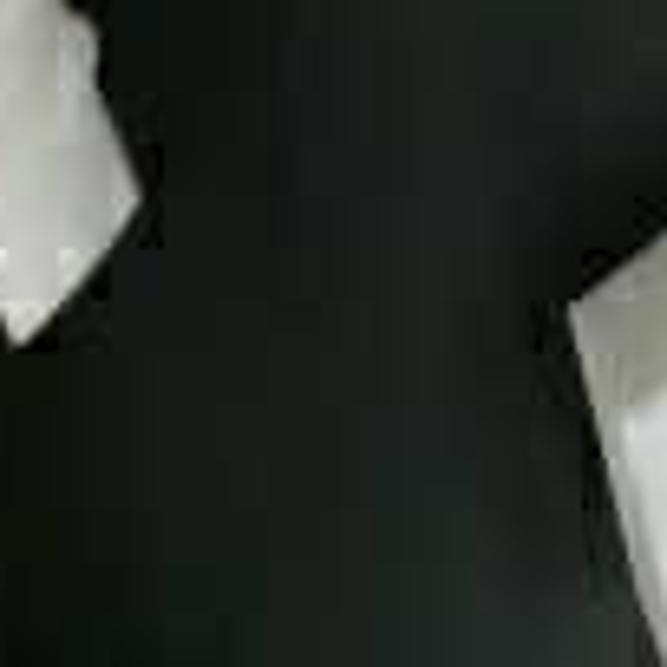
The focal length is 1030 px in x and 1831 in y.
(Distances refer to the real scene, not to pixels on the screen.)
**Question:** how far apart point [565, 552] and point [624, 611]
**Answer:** Around 1.2cm.

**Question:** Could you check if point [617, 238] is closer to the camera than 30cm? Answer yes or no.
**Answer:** Yes.

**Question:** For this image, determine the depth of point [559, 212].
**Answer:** Around 15.9cm.

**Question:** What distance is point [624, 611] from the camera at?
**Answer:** Around 17.1cm.

